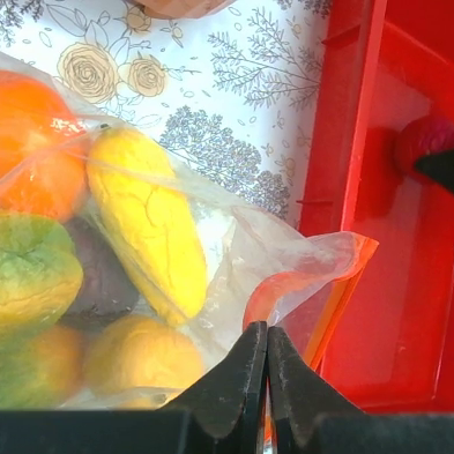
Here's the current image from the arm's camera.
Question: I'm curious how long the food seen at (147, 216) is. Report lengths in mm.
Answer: about 115 mm

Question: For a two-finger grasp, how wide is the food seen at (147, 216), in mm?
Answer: about 49 mm

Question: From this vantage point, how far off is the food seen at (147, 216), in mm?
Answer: about 249 mm

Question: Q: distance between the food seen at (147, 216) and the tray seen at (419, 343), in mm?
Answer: about 401 mm

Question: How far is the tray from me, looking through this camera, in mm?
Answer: about 545 mm

